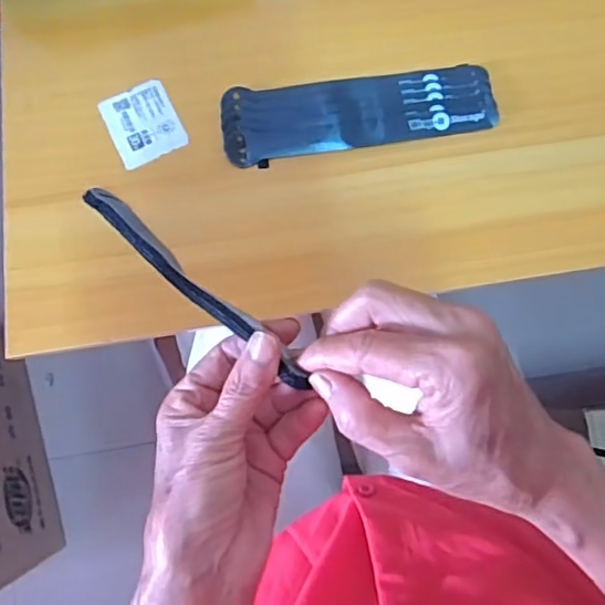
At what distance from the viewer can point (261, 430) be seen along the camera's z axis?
0.33m

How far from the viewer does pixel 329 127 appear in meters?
0.45

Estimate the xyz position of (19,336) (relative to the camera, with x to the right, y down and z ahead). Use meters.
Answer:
(-0.189, 0.020, 0.428)

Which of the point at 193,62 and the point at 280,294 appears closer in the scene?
the point at 280,294

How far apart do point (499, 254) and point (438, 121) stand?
10.6 cm

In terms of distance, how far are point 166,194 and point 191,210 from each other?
0.076ft

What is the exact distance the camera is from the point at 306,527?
449 millimetres

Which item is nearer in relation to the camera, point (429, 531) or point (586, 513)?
point (586, 513)

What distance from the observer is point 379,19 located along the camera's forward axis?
0.47 meters

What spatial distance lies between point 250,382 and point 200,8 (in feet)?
1.10

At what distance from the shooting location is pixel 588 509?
0.28 m

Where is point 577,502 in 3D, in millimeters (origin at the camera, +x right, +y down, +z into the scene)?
(113, 79, 278)

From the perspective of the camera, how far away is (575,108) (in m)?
0.44

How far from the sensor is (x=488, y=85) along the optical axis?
1.476 ft

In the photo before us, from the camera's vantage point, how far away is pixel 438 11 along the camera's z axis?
1.513 ft

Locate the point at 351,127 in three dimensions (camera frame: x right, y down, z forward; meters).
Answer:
(0.036, -0.130, 0.451)

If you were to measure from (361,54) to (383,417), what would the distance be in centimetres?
30.8

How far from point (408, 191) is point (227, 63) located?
172mm

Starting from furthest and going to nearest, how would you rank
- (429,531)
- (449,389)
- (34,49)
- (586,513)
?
1. (34,49)
2. (429,531)
3. (586,513)
4. (449,389)

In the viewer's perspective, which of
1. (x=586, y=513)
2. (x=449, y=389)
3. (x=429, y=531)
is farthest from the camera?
(x=429, y=531)

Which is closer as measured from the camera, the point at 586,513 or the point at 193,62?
the point at 586,513

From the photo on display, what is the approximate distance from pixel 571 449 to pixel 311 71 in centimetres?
31.7

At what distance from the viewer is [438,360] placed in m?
0.25
